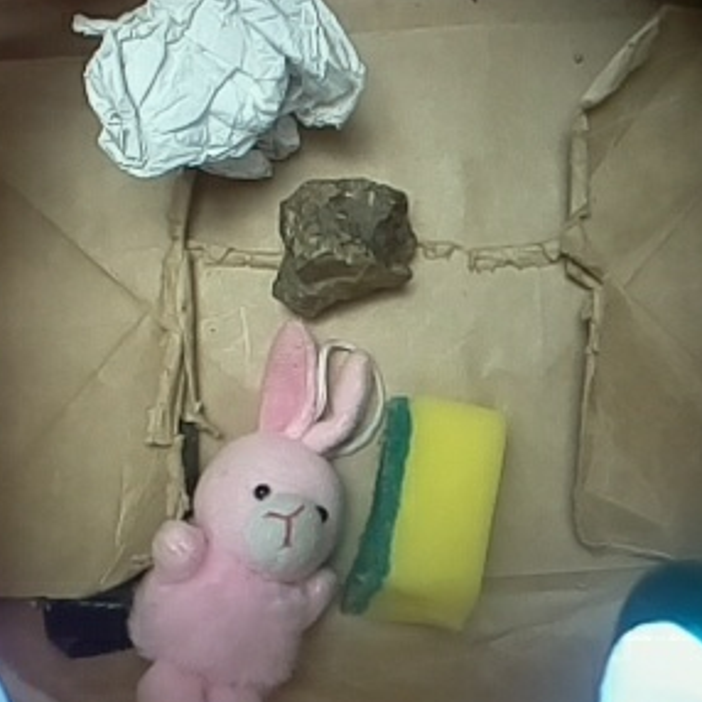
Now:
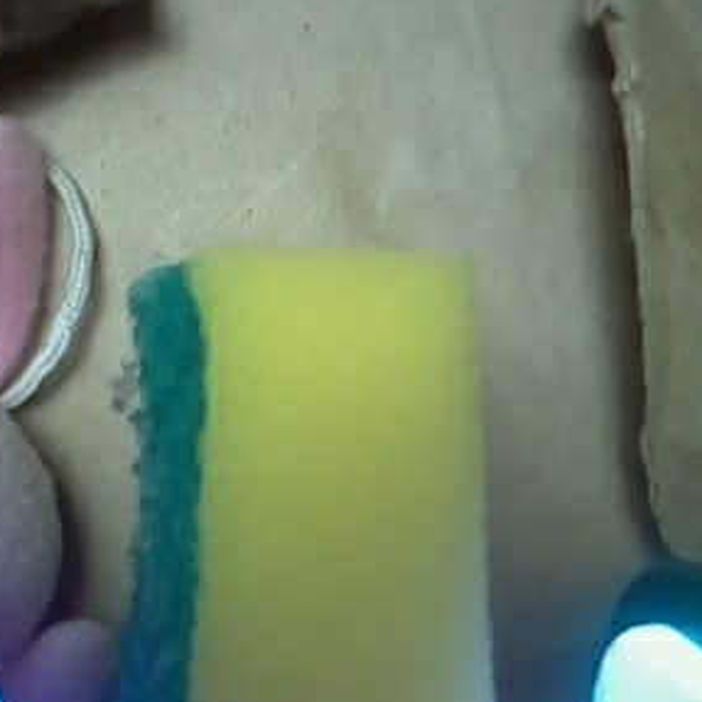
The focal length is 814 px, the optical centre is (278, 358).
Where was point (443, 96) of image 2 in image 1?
[519, 331]
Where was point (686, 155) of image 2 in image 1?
[617, 375]
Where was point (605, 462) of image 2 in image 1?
[562, 497]
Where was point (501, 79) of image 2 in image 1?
[546, 327]
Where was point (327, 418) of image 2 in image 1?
[449, 461]
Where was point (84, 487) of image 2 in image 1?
[344, 468]
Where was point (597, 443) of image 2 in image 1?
[561, 488]
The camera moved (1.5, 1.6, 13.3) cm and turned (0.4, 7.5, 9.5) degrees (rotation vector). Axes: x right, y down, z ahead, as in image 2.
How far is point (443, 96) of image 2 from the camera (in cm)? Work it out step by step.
Match in image 1: (519, 331)
Lens distortion: small
Without the rotation = (519, 331) rotated by (-0.4, -7.5, -9.5) degrees = (400, 308)
Disparity in y = 308 - 96 = 212 px
Pixels from centre = 308 - 358 = -50 px
Depth = (focal length * move down - pixels from centre * move ahead) / disparity = (814 * 1.6 - (-50) * 13.3) / 212 = (1302.4 - (-665)) / 212 = 1967.4 / 212 = 9.3 cm
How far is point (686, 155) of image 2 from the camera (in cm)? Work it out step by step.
Match in image 1: (617, 375)
Lens distortion: too large to triangulate
Estimated depth: about 8.8 cm
